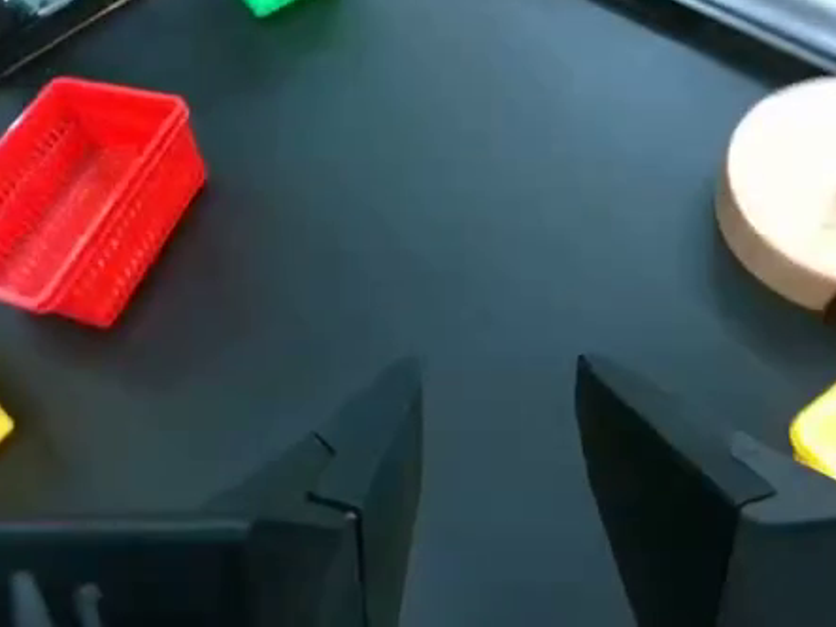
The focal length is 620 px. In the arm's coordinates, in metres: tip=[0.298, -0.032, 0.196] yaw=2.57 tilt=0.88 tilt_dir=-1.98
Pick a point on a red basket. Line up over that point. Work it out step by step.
Red basket: at (42, 238)
Where the gripper would land: (568, 538)
Offset right in the image ≈ -0.332 m
Offset up in the image ≈ 0.192 m
Image right, in the arm's axes = (cos(yaw), sin(yaw)) = (cos(2.57), sin(2.57)) = (-0.841, 0.541)
Image up, in the arm's axes = (-sin(yaw), cos(yaw)) = (-0.541, -0.841)
Move = offset right * image right + offset up * image up = -0.332 * (-0.841, 0.541) + 0.192 * (-0.541, -0.841) = (0.175, -0.341) m
Goal = tip + move = (0.298, -0.032) + (0.175, -0.341) = (0.473, -0.373) m
Length of the move = sqrt(0.175^2 + (-0.341)^2) = 0.383 m
Lined up before the move (within 0.02 m)? 0.383 >= 0.02, so no
